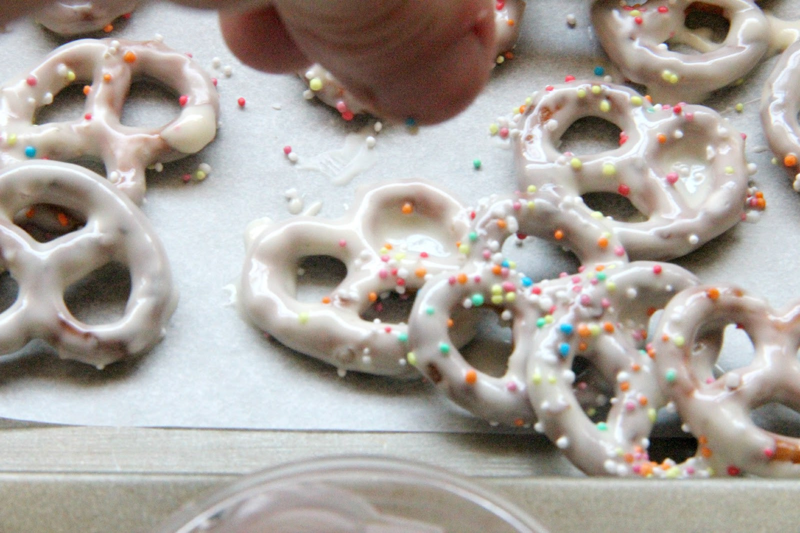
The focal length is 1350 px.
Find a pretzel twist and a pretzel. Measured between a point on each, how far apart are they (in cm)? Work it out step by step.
Pretzel twist: at (642, 166), depth ~ 27.9 cm
Pretzel: at (504, 299), depth ~ 25.8 cm
Gap across the image ~ 4.0 cm
Depth gap = 27.9 - 25.8 = 2.1 cm
Distance = sqrt(gap across the image**2 + depth gap**2) = sqrt(4.0**2 + 2.1**2) = 4.5 cm
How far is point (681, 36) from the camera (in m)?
0.304
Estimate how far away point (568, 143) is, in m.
0.293
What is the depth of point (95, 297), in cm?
27.2
